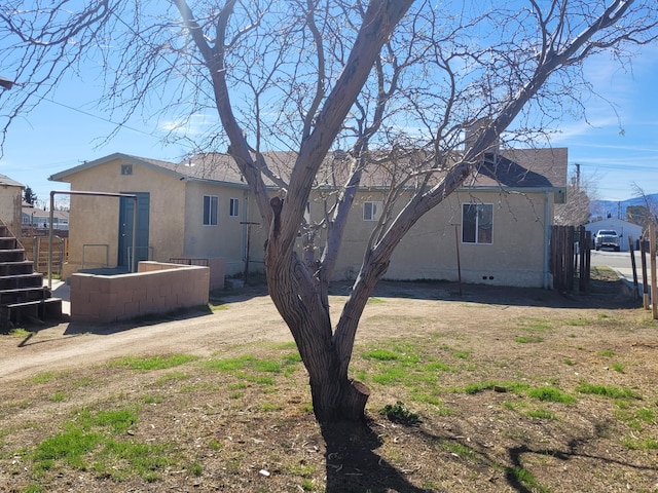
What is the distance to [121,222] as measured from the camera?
1931 centimetres

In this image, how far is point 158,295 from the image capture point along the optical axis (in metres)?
12.1

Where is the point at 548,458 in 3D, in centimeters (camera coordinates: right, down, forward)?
(168, 162, 471)

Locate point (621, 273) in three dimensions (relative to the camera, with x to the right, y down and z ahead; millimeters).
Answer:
(11943, 1112, 25188)

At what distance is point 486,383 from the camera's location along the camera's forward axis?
6.71 meters

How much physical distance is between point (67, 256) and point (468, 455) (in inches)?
775

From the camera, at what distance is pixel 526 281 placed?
18.7 metres

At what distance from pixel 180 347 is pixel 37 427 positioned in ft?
12.6

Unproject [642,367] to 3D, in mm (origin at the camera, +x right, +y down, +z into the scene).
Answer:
(3971, 1532, 7824)

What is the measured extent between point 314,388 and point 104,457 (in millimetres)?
1673

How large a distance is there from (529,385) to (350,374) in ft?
6.48

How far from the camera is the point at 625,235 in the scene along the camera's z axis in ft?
217

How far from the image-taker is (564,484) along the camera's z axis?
169 inches

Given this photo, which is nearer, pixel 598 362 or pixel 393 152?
pixel 393 152

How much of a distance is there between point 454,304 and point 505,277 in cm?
447

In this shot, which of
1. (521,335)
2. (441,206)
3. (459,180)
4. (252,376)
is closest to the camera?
(459,180)

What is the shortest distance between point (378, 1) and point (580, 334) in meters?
7.91

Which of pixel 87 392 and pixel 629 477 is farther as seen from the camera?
pixel 87 392

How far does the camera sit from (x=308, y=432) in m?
4.94

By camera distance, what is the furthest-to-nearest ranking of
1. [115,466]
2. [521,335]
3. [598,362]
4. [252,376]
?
1. [521,335]
2. [598,362]
3. [252,376]
4. [115,466]

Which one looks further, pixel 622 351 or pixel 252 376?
pixel 622 351

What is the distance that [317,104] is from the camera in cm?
510

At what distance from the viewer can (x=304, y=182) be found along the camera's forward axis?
13.3 ft
